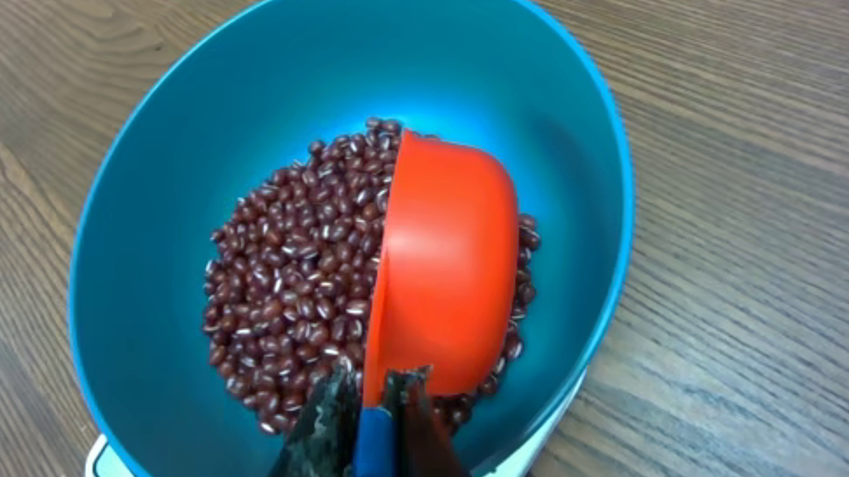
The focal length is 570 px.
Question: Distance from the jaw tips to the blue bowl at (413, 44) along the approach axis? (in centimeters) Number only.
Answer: 14.0

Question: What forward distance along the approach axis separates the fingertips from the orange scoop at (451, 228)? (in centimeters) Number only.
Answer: 3.0

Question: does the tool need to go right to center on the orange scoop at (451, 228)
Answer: yes

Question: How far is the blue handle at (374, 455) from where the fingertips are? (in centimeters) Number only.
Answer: 2.6

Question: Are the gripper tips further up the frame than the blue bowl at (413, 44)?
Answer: no

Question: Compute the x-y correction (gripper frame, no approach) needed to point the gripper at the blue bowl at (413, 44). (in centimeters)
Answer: right by 0.9 and up by 3.7

